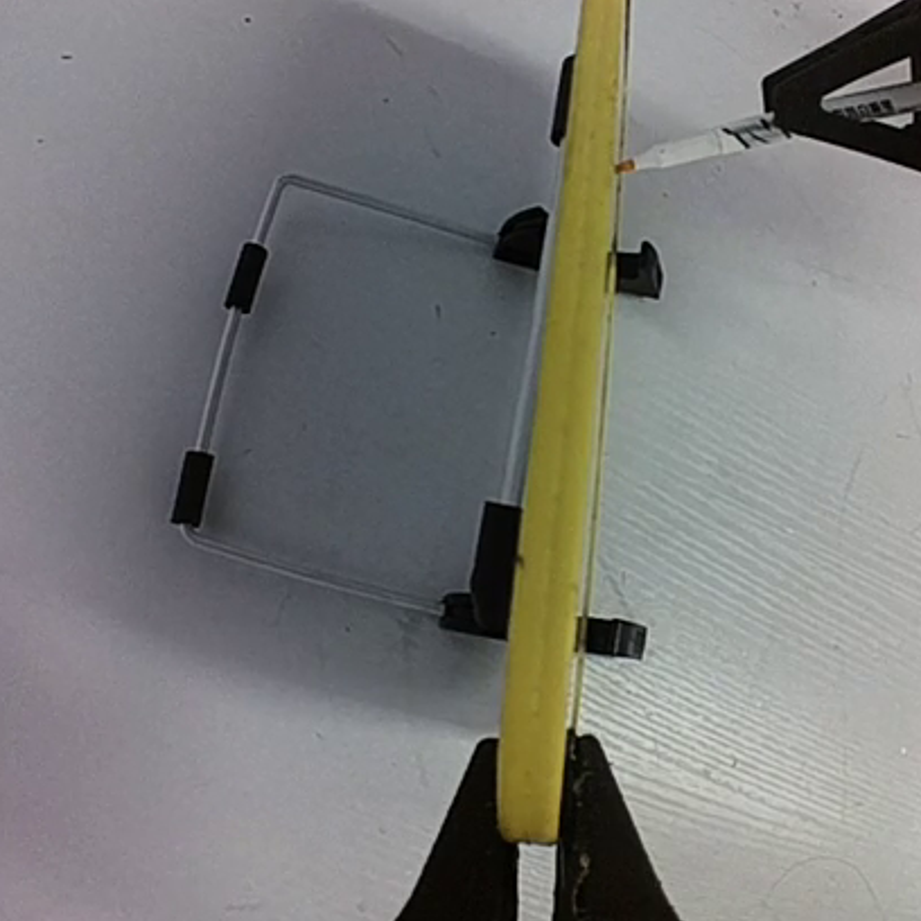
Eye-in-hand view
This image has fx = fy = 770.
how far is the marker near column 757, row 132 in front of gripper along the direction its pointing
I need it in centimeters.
18.4 cm
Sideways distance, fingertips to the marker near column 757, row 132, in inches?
right by 2.7 in
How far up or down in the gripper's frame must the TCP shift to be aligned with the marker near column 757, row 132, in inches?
up by 2.2 in
